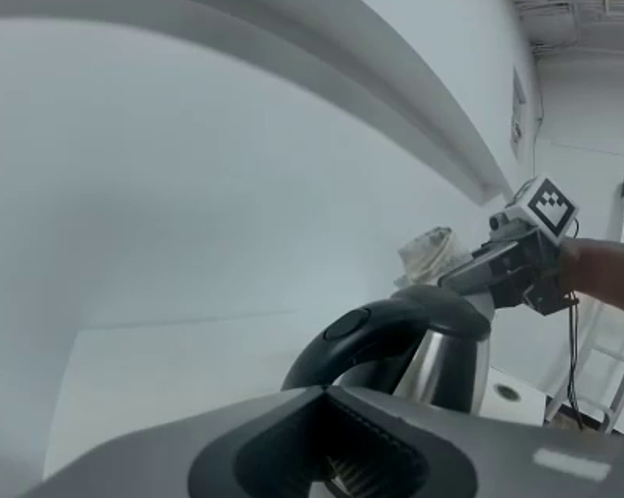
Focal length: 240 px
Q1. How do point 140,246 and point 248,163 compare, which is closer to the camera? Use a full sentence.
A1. Looking at point 140,246 and point 248,163, the camera sits closer to point 140,246.

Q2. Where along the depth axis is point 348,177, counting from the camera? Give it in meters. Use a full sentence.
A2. From the lens, point 348,177 is about 0.61 m away.

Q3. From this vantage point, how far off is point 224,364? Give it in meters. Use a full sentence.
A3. Point 224,364 appears at a camera distance of 0.36 m.

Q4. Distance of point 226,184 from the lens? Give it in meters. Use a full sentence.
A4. In this image, the depth of point 226,184 is roughly 0.45 m.

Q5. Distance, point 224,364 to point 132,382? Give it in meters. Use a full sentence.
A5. The vector from point 224,364 to point 132,382 has a length of 0.15 m.

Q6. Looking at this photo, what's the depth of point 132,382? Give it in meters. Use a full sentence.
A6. Relative to the camera, point 132,382 sits at a depth of 0.26 m.

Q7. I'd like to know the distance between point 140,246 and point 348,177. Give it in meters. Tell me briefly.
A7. Straight-line distance, point 140,246 to point 348,177: 0.50 m.

